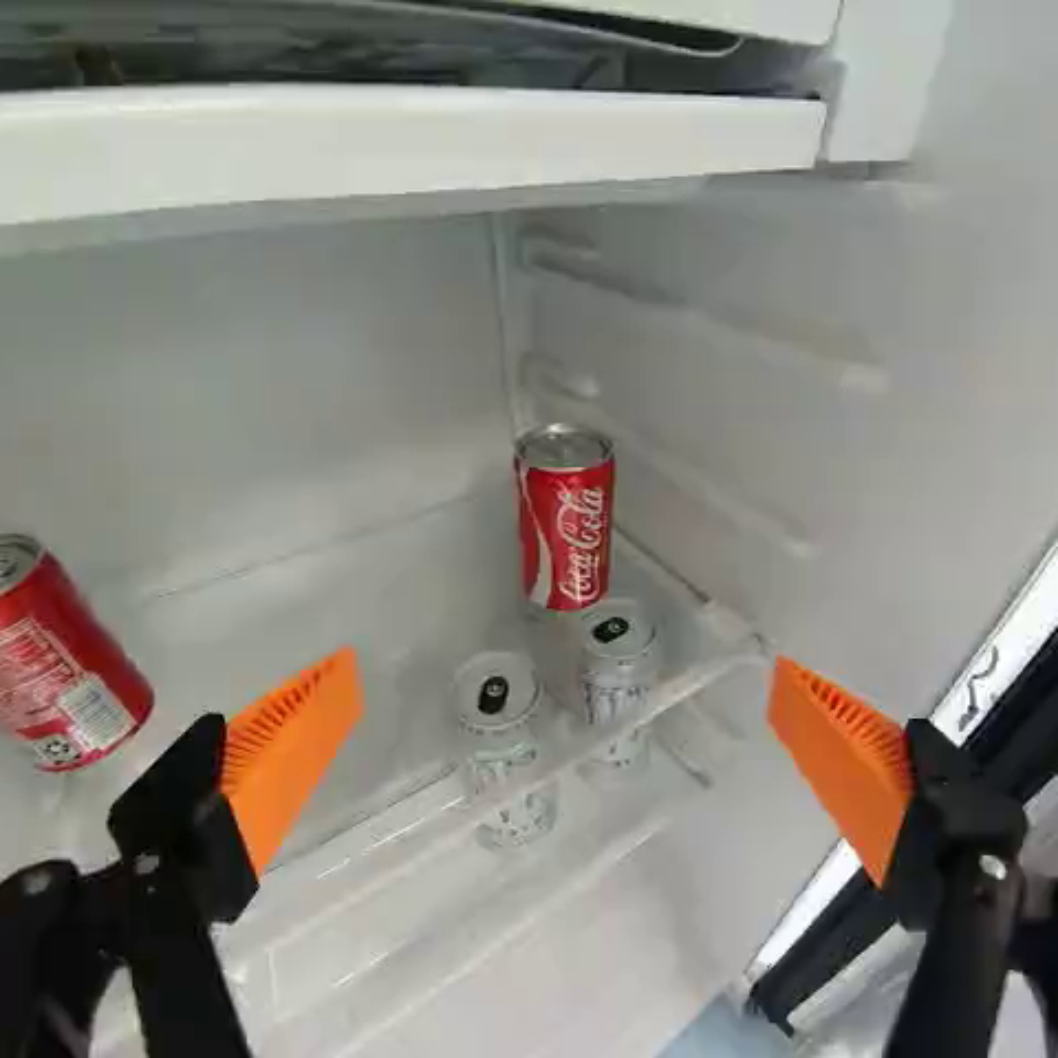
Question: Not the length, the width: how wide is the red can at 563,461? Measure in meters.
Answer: 0.051

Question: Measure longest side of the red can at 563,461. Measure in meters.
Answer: 0.111

